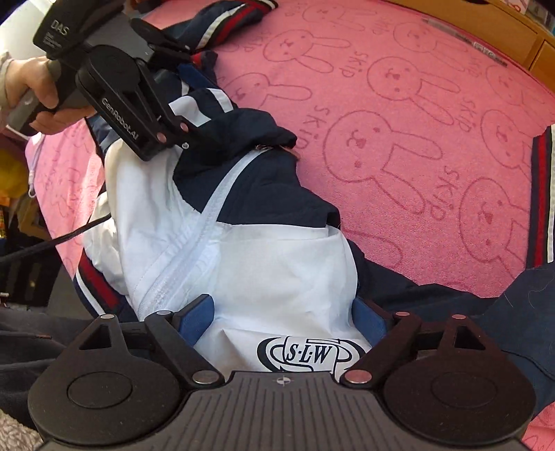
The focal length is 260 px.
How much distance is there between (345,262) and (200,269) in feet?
0.282

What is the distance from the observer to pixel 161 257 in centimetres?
14.4

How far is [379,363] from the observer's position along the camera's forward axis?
2.42 inches

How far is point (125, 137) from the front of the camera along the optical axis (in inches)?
4.92

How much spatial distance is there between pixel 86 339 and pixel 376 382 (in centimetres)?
8.8

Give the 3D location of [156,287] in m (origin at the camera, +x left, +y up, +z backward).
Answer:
(0.074, -0.028, -0.136)

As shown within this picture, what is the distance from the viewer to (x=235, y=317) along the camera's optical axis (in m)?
0.142

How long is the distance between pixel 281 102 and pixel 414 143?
0.143m

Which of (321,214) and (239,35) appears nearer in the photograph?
(321,214)

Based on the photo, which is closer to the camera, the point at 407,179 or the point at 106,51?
the point at 106,51

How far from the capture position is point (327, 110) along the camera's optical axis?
23.7 cm

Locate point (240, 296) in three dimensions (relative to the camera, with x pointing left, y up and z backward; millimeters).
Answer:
(24, -32, -144)

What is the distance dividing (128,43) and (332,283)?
0.230 meters

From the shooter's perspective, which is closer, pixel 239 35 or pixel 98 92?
pixel 98 92

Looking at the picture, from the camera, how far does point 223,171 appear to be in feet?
0.630

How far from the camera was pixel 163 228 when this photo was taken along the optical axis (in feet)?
0.509

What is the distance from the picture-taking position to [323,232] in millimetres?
149

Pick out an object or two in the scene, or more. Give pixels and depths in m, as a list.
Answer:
- jacket [263,250]: 0.148 m
